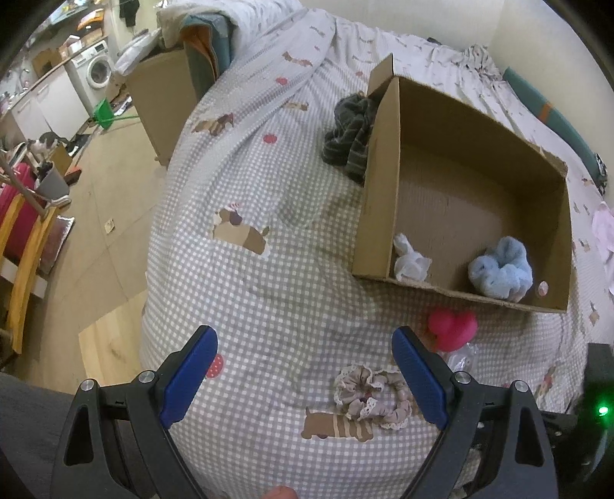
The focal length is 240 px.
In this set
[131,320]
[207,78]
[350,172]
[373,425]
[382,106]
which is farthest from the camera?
[131,320]

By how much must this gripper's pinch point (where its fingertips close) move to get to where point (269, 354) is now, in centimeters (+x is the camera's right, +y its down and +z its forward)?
(-3.0, 4.7, 6.5)

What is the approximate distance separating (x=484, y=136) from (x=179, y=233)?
363 millimetres

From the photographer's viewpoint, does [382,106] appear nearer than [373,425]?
No

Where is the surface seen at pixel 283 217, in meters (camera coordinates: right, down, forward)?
(-0.023, -0.048, 0.255)

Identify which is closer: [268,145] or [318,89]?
[268,145]

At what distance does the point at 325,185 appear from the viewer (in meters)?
0.275

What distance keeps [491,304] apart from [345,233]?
0.194 m

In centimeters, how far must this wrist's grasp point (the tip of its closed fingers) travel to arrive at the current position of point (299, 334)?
7.4

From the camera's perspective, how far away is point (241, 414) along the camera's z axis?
0.162 meters

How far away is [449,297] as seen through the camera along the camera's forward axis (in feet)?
0.695

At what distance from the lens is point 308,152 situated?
11.90 inches

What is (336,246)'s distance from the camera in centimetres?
24.4

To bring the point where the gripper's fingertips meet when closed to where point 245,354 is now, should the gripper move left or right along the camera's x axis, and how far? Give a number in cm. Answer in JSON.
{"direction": "left", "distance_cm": 5.2}

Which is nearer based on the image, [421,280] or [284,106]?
[421,280]

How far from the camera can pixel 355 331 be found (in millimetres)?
194

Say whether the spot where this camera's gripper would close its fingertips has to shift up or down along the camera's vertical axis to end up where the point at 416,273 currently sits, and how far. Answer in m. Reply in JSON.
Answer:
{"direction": "up", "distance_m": 0.024}

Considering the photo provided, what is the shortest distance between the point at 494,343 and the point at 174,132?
0.974 meters

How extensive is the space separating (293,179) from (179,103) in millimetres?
551

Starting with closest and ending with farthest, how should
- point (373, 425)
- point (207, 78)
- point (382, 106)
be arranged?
point (373, 425)
point (382, 106)
point (207, 78)

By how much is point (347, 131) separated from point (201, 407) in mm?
341

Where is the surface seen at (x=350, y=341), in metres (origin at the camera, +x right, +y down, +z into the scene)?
(0.040, 0.069, 0.194)

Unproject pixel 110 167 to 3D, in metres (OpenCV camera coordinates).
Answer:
(-1.151, -0.556, 0.968)

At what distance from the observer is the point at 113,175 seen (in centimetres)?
94.1

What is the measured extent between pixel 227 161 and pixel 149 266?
0.173 meters

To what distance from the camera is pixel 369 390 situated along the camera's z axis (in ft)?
0.604

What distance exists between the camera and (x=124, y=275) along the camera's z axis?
0.734 meters
